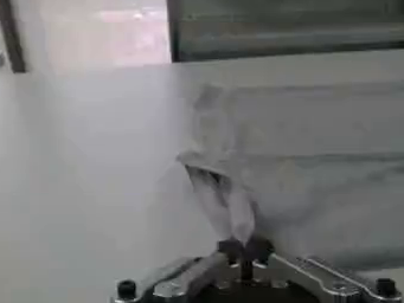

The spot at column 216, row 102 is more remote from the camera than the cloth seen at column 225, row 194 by 18.1 centimeters.
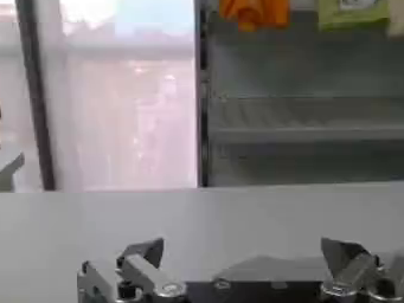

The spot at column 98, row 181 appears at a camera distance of 183.0 centimeters.
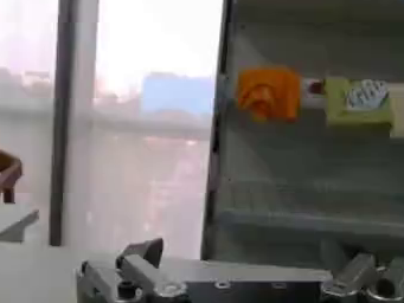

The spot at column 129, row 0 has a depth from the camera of 172.0 centimeters.
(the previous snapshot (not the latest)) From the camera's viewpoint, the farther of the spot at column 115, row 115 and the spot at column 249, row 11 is the spot at column 115, row 115.
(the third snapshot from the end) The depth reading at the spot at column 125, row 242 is 24.9 centimeters.
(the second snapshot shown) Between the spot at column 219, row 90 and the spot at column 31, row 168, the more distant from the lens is the spot at column 31, row 168.
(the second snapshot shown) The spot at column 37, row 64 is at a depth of 168.1 centimeters.
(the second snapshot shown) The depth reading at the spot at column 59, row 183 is 184.8 centimeters.
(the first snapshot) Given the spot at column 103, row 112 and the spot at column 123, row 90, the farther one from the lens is the spot at column 123, row 90.
